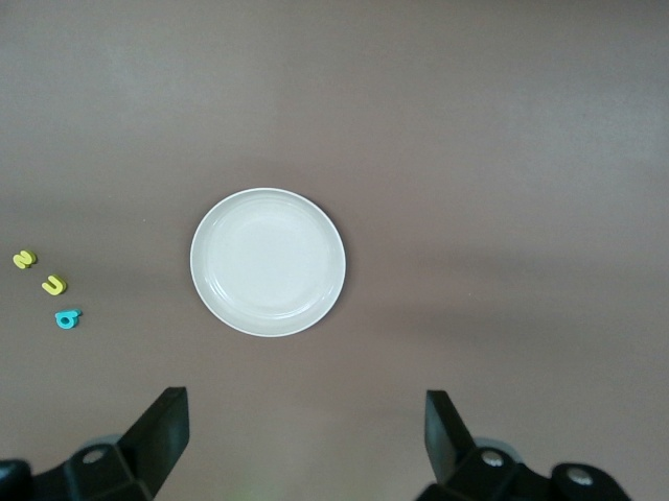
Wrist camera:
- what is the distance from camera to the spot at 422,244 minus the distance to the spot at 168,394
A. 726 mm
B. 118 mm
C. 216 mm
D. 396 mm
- D
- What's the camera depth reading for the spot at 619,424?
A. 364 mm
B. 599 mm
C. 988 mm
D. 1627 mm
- B
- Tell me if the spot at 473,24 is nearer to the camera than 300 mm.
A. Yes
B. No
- B
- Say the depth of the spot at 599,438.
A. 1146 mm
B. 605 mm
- B
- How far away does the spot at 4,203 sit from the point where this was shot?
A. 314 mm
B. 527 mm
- B
